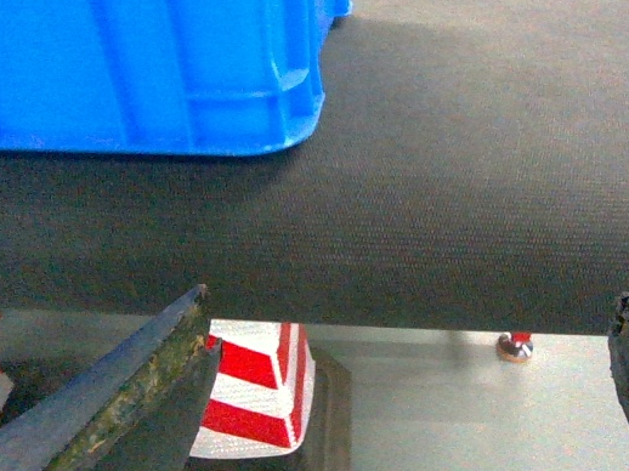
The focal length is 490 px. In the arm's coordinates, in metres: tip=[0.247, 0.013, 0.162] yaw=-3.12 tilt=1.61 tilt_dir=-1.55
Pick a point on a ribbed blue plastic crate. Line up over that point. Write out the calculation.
Ribbed blue plastic crate: at (145, 22)
Where the gripper would land: (402, 424)
Gap right in the picture ~ -0.098 m
Gap up in the picture ~ 0.116 m
Picture right, in the arm's axes = (cos(yaw), sin(yaw)) = (cos(-3.12), sin(-3.12)) = (-1.000, -0.022)
Picture up, in the arm's axes = (-sin(yaw), cos(yaw)) = (0.022, -1.000)
Move = gap right * picture right + gap up * picture up = -0.098 * (-1.000, -0.022) + 0.116 * (0.022, -1.000) = (0.101, -0.114) m
Goal = tip + move = (0.247, 0.013) + (0.101, -0.114) = (0.348, -0.101) m
Length of the move = sqrt(0.101**2 + (-0.114)**2) = 0.152 m
Lined up to begin with (within 0.02 m)? 0.152 >= 0.02, so no
